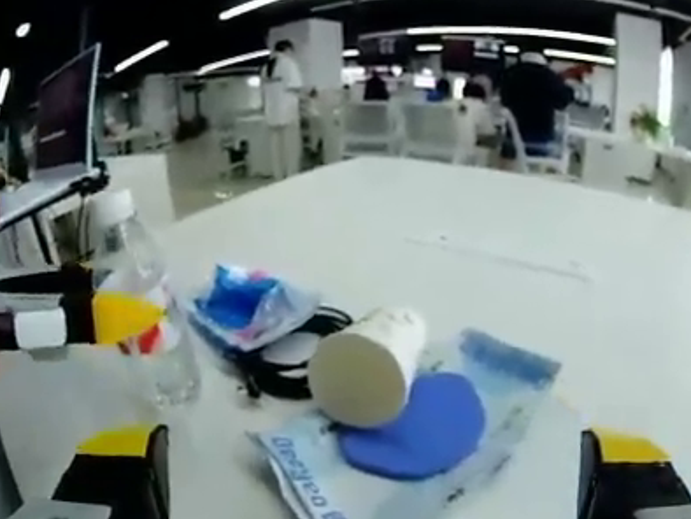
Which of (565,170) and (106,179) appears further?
(565,170)

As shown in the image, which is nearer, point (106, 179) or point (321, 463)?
point (321, 463)

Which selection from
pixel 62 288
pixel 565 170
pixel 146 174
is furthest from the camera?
pixel 565 170

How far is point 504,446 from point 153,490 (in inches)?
8.22

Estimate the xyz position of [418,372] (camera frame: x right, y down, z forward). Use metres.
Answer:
(0.058, 0.091, 0.286)

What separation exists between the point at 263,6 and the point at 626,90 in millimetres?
5587

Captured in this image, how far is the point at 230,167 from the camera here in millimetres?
4721

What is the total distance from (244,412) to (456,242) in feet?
1.274

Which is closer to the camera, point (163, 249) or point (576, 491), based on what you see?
point (576, 491)

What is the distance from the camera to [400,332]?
238mm

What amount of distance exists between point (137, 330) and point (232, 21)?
6459 millimetres

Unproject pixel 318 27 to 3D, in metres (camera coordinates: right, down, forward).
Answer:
(-0.470, -3.651, 5.018)

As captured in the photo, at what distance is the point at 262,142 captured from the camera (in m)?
4.073

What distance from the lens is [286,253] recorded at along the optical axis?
530 mm

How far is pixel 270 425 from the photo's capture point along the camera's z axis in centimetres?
25.3

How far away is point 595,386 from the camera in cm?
25.0

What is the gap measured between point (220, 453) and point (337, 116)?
11.531 feet

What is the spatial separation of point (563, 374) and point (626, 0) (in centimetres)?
565.7

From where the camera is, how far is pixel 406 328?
24.7cm

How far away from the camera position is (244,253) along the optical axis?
0.539 metres

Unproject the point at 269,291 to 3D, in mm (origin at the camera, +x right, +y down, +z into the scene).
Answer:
(-65, 28, 314)

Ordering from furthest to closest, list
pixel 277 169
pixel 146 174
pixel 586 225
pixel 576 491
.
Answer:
pixel 277 169 > pixel 146 174 > pixel 586 225 > pixel 576 491

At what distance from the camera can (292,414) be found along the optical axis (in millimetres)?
263
